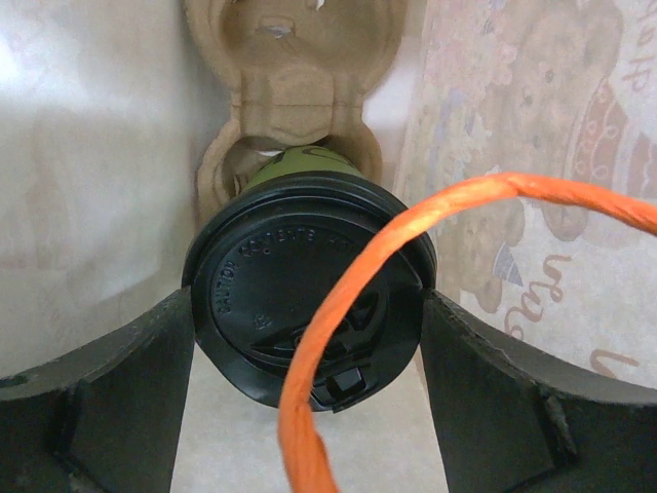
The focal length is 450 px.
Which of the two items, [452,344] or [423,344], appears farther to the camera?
[423,344]

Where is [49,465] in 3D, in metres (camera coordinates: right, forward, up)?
(-0.040, 0.062, -0.032)

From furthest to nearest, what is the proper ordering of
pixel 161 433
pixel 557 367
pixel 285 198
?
pixel 285 198 → pixel 161 433 → pixel 557 367

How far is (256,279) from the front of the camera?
13.7cm

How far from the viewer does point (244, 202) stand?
0.434 ft

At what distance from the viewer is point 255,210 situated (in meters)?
0.133

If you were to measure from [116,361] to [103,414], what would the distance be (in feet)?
0.034

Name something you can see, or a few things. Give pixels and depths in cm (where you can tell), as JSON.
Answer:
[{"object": "printed paper bag", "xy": [587, 154]}, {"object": "cardboard cup carrier", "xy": [292, 61]}, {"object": "orange bag handle", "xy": [496, 195]}, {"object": "takeout coffee", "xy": [309, 283], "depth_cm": 13.9}]

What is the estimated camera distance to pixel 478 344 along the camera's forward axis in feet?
0.317

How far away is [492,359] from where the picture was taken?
3.49 inches

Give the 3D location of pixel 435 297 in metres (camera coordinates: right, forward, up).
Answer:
(0.032, 0.133, -0.015)

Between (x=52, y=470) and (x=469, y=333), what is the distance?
0.277ft

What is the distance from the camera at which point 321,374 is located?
14.5cm

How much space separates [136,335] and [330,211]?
2.46 inches

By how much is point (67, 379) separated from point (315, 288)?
0.078 metres

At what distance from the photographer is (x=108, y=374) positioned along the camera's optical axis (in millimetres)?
79

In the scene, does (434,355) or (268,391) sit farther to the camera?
(268,391)

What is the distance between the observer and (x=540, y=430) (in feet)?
0.229
